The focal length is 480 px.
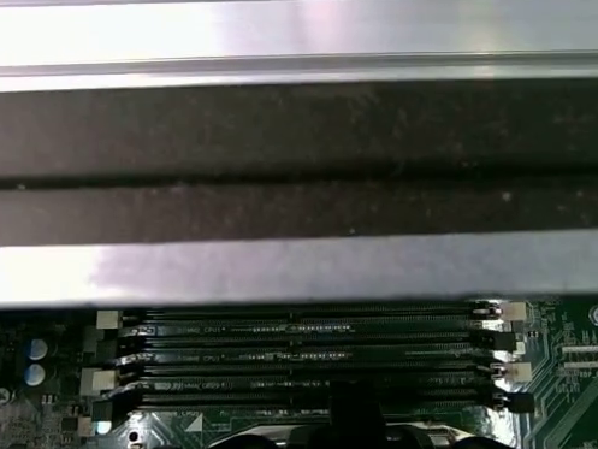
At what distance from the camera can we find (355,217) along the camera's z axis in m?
0.040

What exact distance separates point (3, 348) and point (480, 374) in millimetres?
182

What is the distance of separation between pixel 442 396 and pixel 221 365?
0.083 m

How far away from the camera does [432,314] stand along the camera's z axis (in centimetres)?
18.1

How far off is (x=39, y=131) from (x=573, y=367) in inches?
7.74

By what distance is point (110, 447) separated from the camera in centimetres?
18.1

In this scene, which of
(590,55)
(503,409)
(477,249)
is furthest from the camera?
(590,55)

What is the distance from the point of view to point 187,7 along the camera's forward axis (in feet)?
0.765

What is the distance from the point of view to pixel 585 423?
0.571 feet

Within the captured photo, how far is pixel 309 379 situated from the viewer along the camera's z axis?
180 mm

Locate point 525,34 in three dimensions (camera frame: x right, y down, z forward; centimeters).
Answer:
(11.0, -9.3, 22.4)

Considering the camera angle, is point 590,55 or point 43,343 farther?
point 590,55

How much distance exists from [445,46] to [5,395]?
0.788 feet

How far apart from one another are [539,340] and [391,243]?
0.170 meters

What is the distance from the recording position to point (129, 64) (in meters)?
0.231

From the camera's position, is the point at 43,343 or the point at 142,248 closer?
the point at 142,248

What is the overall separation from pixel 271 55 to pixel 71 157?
0.203m

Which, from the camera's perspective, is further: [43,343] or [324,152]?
[43,343]

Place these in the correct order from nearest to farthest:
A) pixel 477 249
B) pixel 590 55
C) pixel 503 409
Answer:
pixel 477 249, pixel 503 409, pixel 590 55

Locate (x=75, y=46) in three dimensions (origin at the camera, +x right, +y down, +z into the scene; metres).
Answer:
(-0.109, -0.087, 0.233)

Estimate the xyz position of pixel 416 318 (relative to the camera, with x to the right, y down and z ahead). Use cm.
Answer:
(4.5, 3.6, 18.1)

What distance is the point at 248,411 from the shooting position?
18.0cm

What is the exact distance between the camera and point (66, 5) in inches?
9.30
